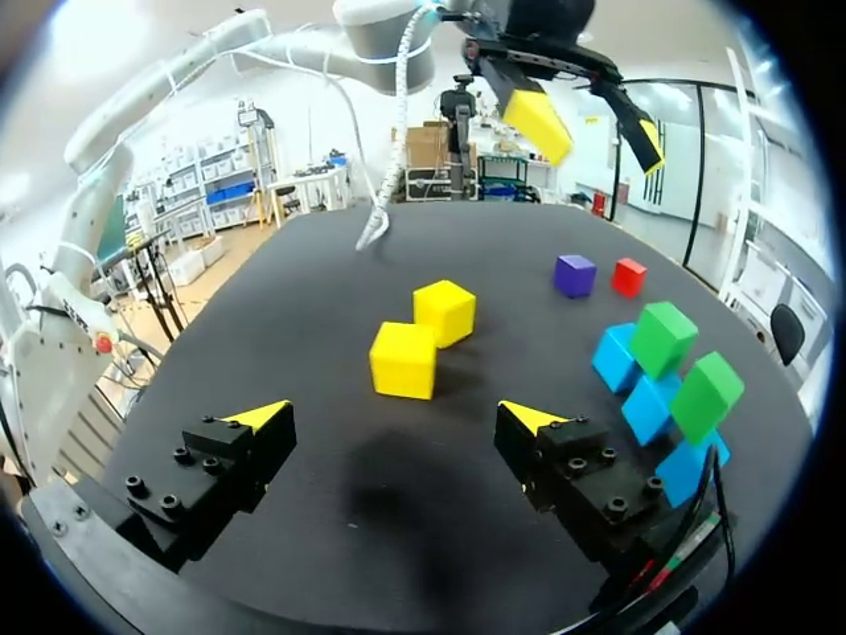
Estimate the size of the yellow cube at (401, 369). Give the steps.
Actual size ≈ 3.9 cm
Endpoints: (400, 395), (405, 324)
Size in pixels = √((405 - 400)² + (395 - 324)²) = 71 px
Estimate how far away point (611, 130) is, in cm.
274.5
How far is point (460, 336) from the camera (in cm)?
18.8
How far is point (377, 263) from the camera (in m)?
0.304
